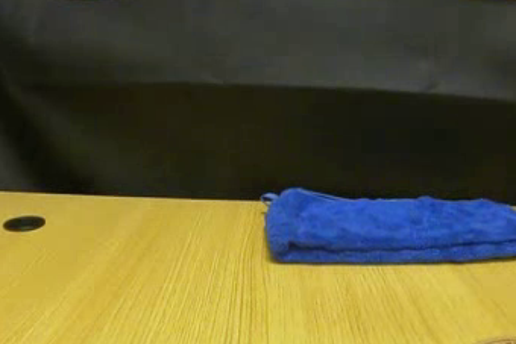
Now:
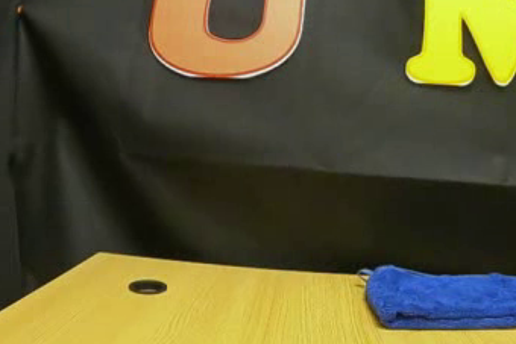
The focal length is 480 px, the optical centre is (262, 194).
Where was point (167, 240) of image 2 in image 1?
[62, 173]
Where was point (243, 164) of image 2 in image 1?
[132, 85]
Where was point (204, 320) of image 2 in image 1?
[73, 258]
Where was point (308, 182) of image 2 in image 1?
[204, 100]
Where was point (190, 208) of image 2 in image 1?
[81, 137]
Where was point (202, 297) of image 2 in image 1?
[81, 233]
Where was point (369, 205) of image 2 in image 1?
[273, 122]
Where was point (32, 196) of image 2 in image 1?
out of view
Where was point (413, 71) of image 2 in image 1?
out of view
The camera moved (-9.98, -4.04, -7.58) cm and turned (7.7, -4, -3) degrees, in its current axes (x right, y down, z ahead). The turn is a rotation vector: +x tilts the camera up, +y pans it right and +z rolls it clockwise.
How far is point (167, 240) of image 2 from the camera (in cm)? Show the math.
Same point in image 1: (62, 173)
Lens distortion: too large to triangulate
Depth by eye: about 80.4 cm
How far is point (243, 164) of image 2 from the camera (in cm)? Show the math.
Same point in image 1: (132, 85)
Lens distortion: too large to triangulate
Depth by eye: about 74.8 cm
